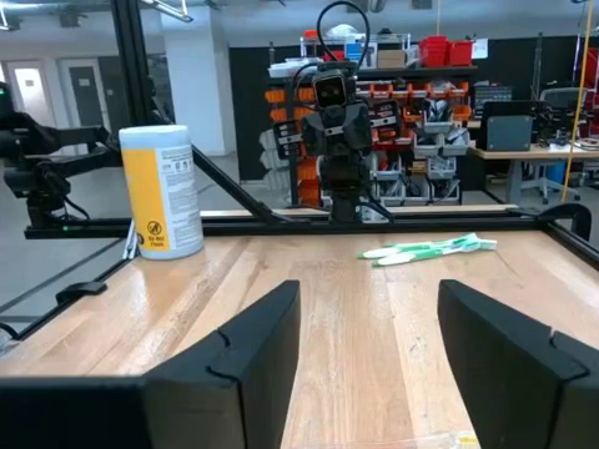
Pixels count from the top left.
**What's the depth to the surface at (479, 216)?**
76.3cm

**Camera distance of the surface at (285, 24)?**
503.7cm

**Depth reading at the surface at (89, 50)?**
533.0cm

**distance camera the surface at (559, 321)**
42.8cm

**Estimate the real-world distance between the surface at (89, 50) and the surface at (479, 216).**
592.8cm

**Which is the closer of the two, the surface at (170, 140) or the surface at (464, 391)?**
the surface at (464, 391)

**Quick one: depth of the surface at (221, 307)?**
52.3cm

